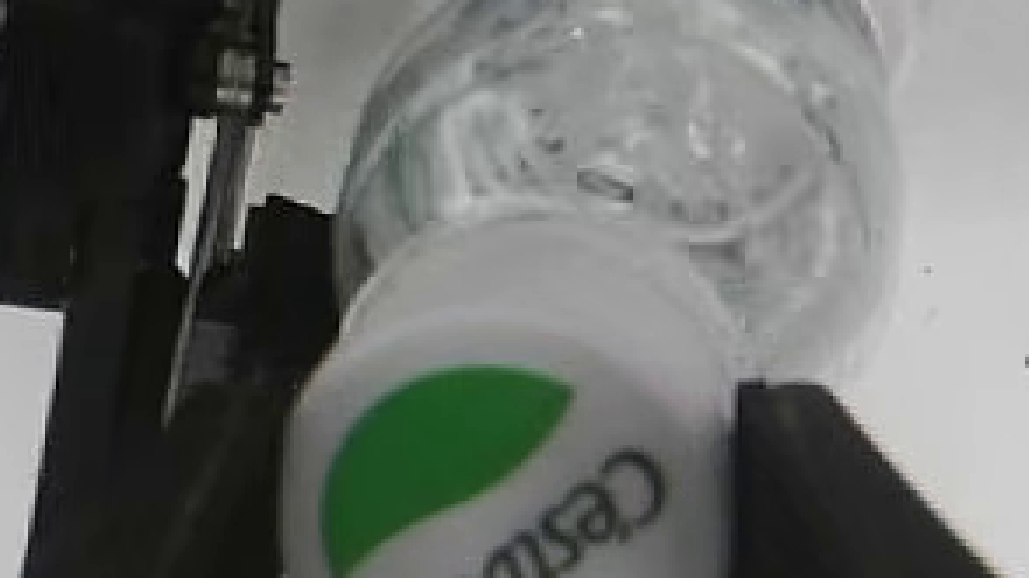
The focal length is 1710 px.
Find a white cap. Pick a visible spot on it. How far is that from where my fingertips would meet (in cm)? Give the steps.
Where the fingertips would meet: pixel (513, 518), depth ≈ 12.1 cm
White cap: pixel (509, 439), depth ≈ 10.6 cm
Ahead = object depth - fingertip depth = 10.6 - 12.1 = -1.5 cm
Right of the fingertips ≈ 0.0 cm
Down from the fingertips ≈ -0.8 cm
Distance = √(ahead² + right² + down²) = √((-1.5)² + 0.0² + (-0.8)²) = 1.7 cm
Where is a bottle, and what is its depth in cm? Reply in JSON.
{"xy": [526, 176], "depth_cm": 16.1}
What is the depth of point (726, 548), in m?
0.11
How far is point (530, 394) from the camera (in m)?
0.10
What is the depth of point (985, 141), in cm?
27.2
